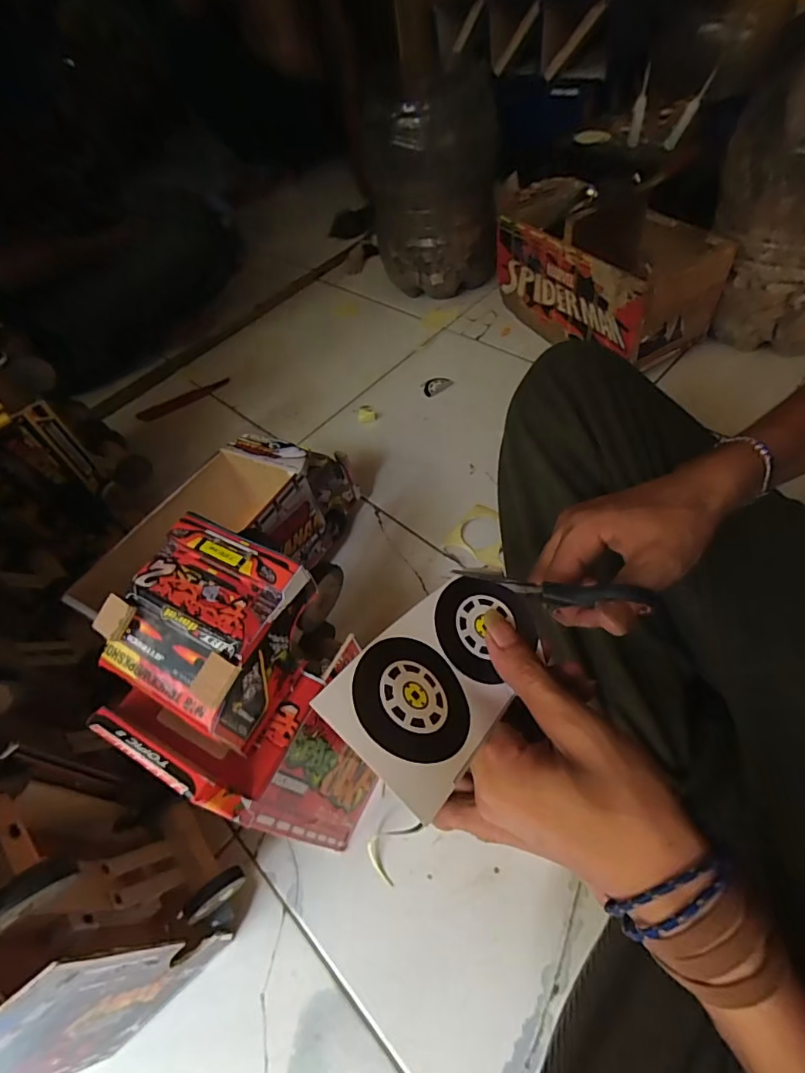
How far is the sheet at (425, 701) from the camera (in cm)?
24.5
